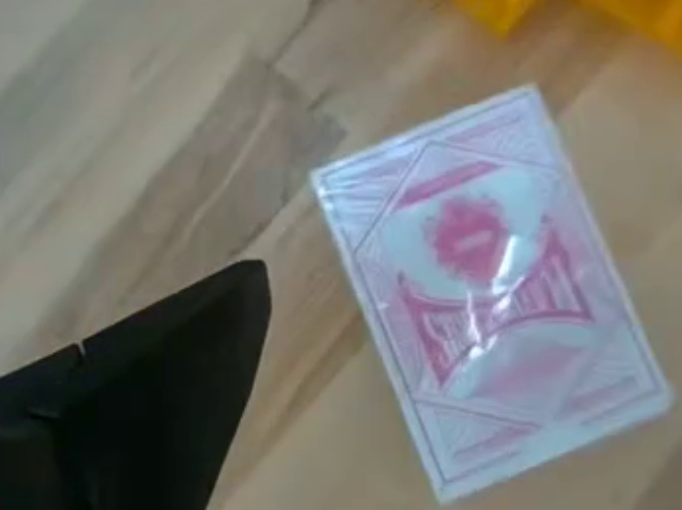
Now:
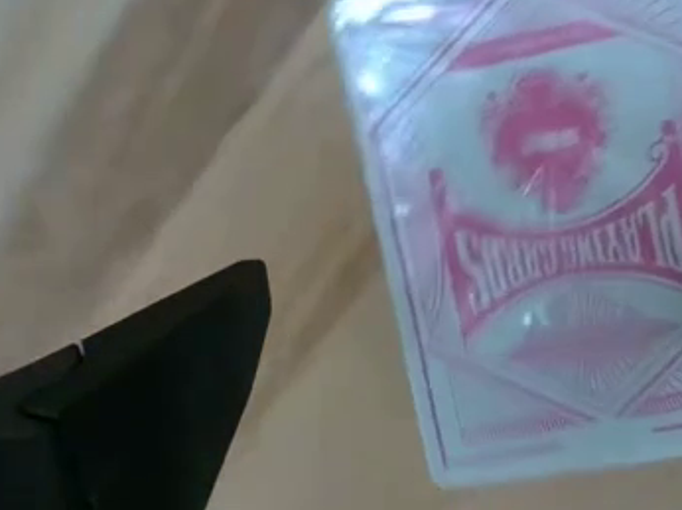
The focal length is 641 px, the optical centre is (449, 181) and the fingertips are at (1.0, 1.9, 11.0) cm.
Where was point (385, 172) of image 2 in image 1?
[366, 281]
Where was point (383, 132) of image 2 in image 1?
[360, 255]
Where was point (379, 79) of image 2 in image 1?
[353, 221]
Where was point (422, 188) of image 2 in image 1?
[393, 287]
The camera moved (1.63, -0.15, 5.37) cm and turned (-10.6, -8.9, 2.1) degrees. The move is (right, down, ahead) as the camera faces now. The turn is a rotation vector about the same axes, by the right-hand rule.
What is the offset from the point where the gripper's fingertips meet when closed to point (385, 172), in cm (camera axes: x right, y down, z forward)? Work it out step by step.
Same point in image 1: (366, 281)
Lens distortion: small
Corrected for the turn = (366, 281) rotated by (10.6, 8.9, -2.1) degrees = (468, 162)
Shift in x = 468 − 385 = 83 px
Pixels from centre = 468 − 449 = 19 px
Depth = (focal length × move right − pixels from centre × move ahead) / shift = (641 × 1.63 − 19 × 5.37) / 83 = (1044.83 − 102.03) / 83 = 942.8 / 83 = 11.4 cm
Right of the camera = (x − centre x) × depth / focal length = (385 − 449) × 11.4 / 641 = -1.1 cm
Down from the camera = (y − centre y) × depth / focal length = (172 − 181) × 11.4 / 641 = -0.2 cm
Offset = (right, down, depth) − fingertips = (-1.1, -0.2, 11.4) − (1.0, 1.9, 11.0) = (-2.1, -2.1, 0.4) cm
Between the fingers? no
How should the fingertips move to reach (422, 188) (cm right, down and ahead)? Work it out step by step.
Same point in image 1: (393, 287)
Lens distortion: small
Corrected for the turn = (393, 287) rotated by (10.6, 8.9, -2.1) degrees = (495, 167)
Shift in x = 495 − 422 = 73 px
Pixels from centre = 495 − 449 = 46 px
Depth = (focal length × move right − pixels from centre × move ahead) / shift = (641 × 1.63 − 46 × 5.37) / 73 = (1044.83 − 247.02) / 73 = 797.81 / 73 = 10.9 cm
Right of the camera = (x − centre x) × depth / focal length = (422 − 449) × 10.9 / 641 = -0.5 cm
Down from the camera = (y − centre y) × depth / focal length = (188 − 181) × 10.9 / 641 = 0.1 cm
Offset = (right, down, depth) − fingertips = (-0.5, 0.1, 10.9) − (1.0, 1.9, 11.0) = (-1.5, -1.8, -0.1) cm
Between the fingers? maybe
